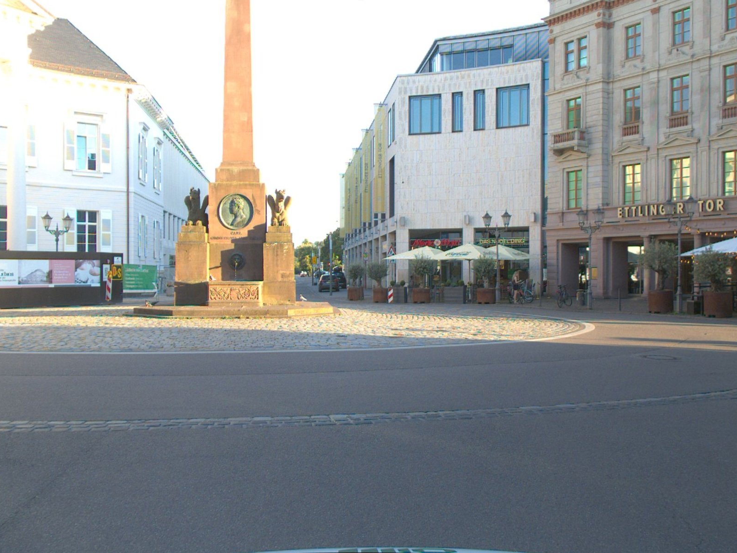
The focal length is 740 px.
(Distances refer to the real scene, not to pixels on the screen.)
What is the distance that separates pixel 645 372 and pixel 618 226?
3136cm

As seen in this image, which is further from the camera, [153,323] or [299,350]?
[153,323]

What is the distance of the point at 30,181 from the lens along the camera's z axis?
4443 cm

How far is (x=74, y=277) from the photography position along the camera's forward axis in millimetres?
36301

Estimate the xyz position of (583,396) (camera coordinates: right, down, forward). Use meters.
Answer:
(2.68, 1.42, 9.29)

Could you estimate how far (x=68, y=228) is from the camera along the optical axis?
45824mm

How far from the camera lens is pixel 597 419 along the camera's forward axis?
784cm

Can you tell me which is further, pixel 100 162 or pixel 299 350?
pixel 100 162

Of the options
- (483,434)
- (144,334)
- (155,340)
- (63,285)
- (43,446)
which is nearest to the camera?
(43,446)

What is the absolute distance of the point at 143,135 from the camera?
50.8 m

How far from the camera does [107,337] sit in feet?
53.1

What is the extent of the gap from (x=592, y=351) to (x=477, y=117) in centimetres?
3610

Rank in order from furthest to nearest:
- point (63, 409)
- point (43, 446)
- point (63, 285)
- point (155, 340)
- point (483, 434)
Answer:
point (63, 285) > point (155, 340) > point (63, 409) > point (483, 434) > point (43, 446)

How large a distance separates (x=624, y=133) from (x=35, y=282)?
3176cm

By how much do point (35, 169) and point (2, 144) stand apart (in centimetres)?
224

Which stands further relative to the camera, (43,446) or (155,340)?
(155,340)

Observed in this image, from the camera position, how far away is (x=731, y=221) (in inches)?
1413

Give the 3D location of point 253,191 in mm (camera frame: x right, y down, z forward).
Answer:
(-3590, -2529, 23021)

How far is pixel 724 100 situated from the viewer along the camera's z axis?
37.1 m

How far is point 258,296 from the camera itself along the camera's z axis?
22061mm

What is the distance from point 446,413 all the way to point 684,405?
2.85 m

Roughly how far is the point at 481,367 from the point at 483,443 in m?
4.88

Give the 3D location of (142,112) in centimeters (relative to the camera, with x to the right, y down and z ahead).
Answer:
(-1553, -1071, 5071)
